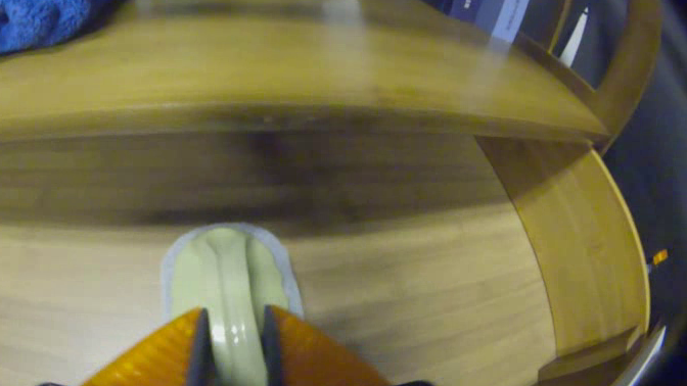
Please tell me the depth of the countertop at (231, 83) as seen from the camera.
It's about 0.112 m away.
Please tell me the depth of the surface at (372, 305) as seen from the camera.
It's about 0.193 m away.
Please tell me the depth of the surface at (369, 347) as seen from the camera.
It's about 0.175 m away.
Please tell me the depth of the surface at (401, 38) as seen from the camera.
It's about 0.184 m away.
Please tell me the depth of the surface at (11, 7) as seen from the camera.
It's about 0.068 m away.
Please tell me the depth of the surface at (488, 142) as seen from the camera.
It's about 0.319 m away.
